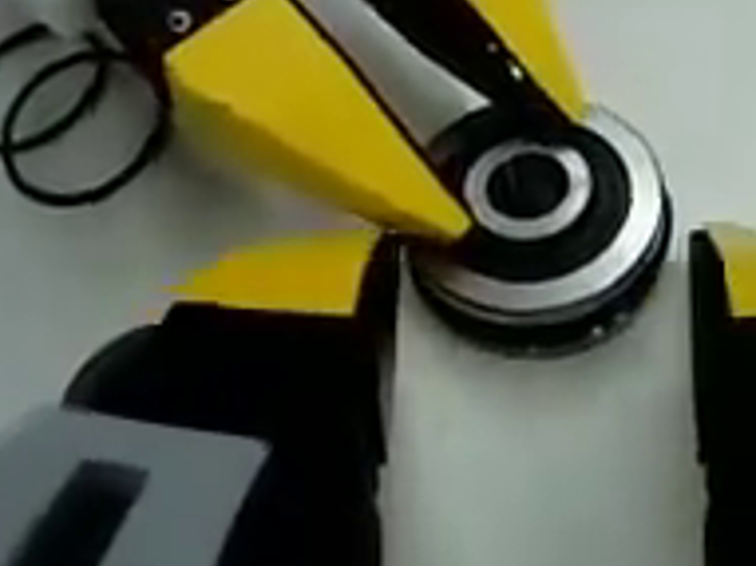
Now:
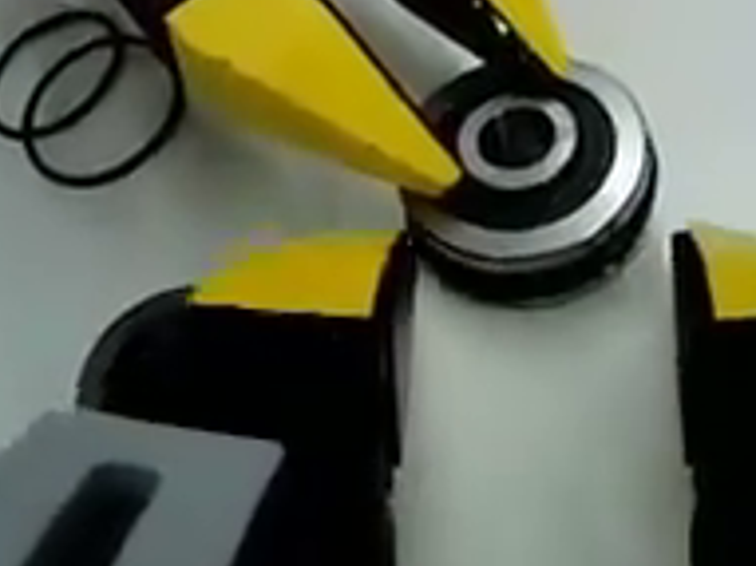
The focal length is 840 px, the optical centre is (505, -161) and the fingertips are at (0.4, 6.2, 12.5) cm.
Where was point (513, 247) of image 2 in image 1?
[522, 299]
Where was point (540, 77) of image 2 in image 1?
[555, 123]
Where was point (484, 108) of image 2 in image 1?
[493, 153]
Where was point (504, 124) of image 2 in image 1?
[514, 170]
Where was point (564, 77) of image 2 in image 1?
[579, 123]
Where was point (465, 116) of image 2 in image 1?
[472, 160]
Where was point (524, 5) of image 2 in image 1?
[540, 50]
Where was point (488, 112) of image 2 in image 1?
[498, 157]
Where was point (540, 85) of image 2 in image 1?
[554, 131]
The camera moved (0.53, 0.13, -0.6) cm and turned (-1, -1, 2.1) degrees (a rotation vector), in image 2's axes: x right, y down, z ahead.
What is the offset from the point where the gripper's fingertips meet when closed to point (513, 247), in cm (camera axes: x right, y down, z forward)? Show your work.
In image 1: (522, 299)
Lens distortion: large, but it has little effect on this depth
Without the rotation = (522, 299) rotated by (1, 1, -2.1) degrees = (553, 279)
Disparity in x = 553 - 513 = 40 px
Pixels from centre = 553 - 505 = 48 px
Depth = (focal length · move right - pixels from centre · move ahead) / disparity = (840 · 0.53 - 48 · (-0.6)) / 40 = (445.2 - (-28.8)) / 40 = 474 / 40 = 11.8 cm
Right of the camera ≈ 0.1 cm
Down from the camera ≈ 6.2 cm
Offset = (right, down, depth) - fingertips = (0.1, 6.2, 11.8) - (0.4, 6.2, 12.5) = (-0.3, 0.0, -0.7) cm
Between the fingers? yes
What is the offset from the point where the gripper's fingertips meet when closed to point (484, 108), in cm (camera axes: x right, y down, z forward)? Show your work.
In image 1: (493, 153)
Lens distortion: large, but it has little effect on this depth
Without the rotation = (493, 153) rotated by (1, 1, -2.1) degrees = (519, 136)
Disparity in x = 519 - 484 = 35 px
Pixels from centre = 519 - 505 = 14 px
Depth = (focal length · move right - pixels from centre · move ahead) / disparity = (840 · 0.53 - 14 · (-0.6)) / 35 = (445.2 - (-8.4)) / 35 = 453.6 / 35 = 13.0 cm
Right of the camera ≈ -0.3 cm
Down from the camera ≈ 4.3 cm
Offset = (right, down, depth) - fingertips = (-0.3, 4.3, 13.0) - (0.4, 6.2, 12.5) = (-0.7, -1.9, 0.5) cm
Between the fingers? no
